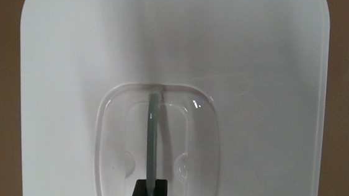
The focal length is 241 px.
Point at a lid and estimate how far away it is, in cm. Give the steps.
Position in the image: (263, 76)
Edges: (21, 101), (325, 101)
Apparent size = 325 − 21 = 304 px
Physical size ≈ 24.0 cm
Depth = focal length × physical size / apparent size = 241 × 24.0 / 304 = 19.0 cm
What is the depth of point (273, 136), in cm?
18.8
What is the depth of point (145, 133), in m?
0.19
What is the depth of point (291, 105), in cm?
18.5
